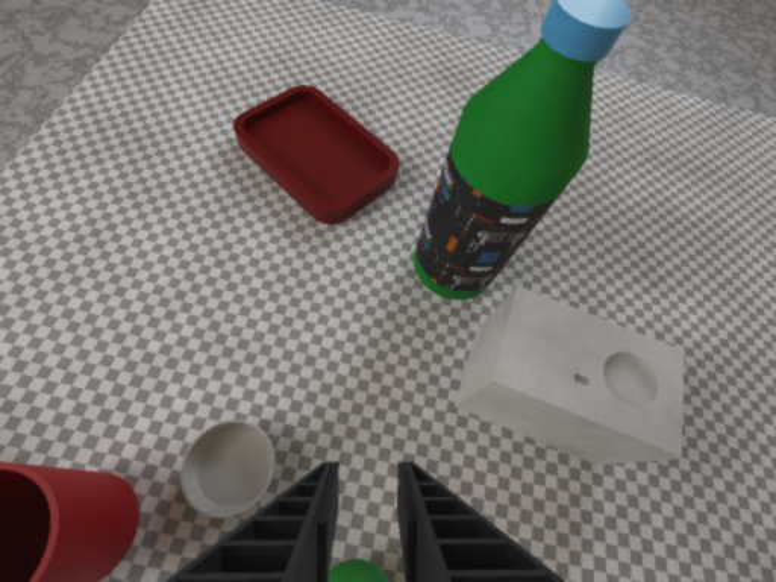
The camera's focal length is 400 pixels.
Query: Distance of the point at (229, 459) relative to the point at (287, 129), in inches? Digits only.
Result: 10.9
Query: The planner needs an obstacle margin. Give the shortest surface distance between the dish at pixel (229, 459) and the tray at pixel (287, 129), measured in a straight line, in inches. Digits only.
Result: 6.5
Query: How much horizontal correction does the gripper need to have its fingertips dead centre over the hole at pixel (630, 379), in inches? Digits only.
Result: 6.2
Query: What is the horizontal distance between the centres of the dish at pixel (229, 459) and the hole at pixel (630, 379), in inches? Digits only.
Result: 8.9
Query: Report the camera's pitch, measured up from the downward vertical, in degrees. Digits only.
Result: 27
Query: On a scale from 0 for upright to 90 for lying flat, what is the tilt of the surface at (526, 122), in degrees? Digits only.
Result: 28
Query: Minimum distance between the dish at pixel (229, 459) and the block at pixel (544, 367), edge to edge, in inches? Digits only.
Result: 4.8
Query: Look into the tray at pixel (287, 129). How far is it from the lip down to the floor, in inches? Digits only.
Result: 0.4
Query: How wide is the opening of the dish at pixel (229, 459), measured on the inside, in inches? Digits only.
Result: 1.9
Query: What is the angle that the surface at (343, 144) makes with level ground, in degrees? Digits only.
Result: 0
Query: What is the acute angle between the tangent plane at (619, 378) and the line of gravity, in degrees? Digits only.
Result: 90
